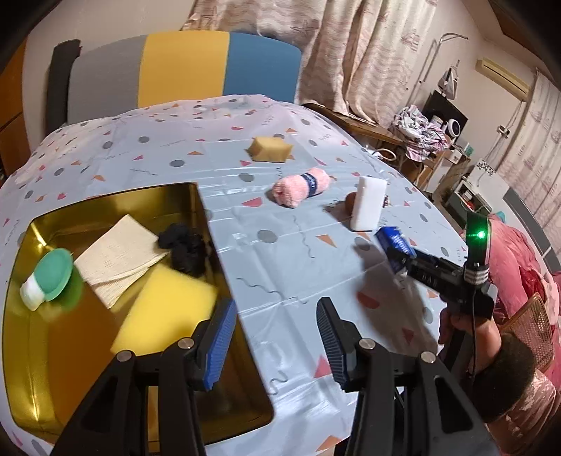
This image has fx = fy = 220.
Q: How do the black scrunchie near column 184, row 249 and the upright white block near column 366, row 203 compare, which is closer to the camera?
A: The black scrunchie.
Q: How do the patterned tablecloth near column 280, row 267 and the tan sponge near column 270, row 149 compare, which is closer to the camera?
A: The patterned tablecloth.
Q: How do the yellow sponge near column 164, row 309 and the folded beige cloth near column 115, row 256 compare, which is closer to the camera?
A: The yellow sponge.
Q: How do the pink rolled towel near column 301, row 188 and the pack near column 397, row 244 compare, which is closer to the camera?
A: The pack.
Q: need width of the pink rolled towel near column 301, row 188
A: 4.7 centimeters.
